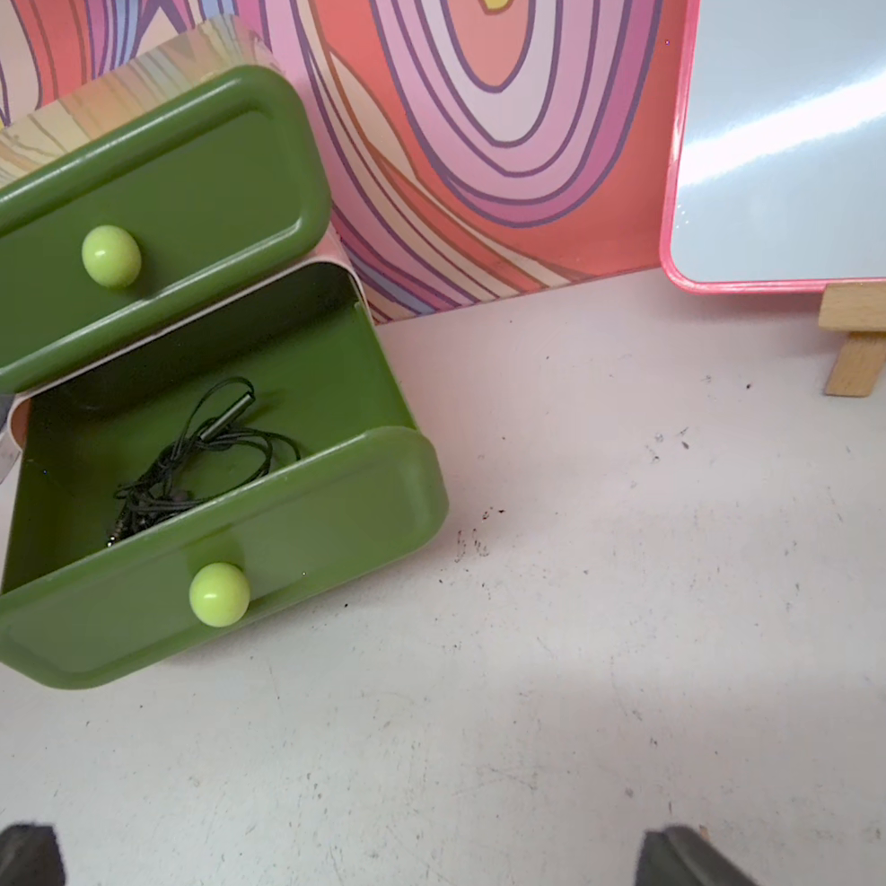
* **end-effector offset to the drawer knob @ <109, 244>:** Left by 113 millimeters / up by 69 millimeters / forward by 227 millimeters.
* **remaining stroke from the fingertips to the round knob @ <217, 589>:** 145 millimeters.
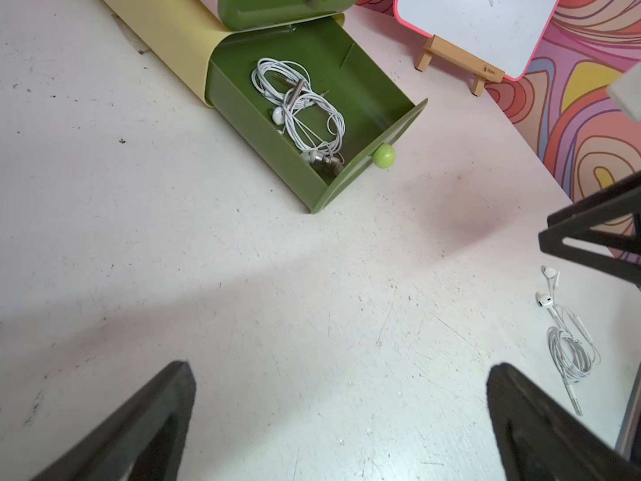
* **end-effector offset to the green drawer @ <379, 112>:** Right by 42 millimeters / up by 23 millimeters / forward by 340 millimeters.
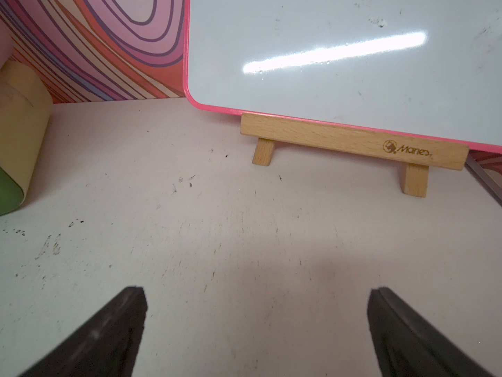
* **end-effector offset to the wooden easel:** Right by 136 millimeters / up by 10 millimeters / forward by 120 millimeters.
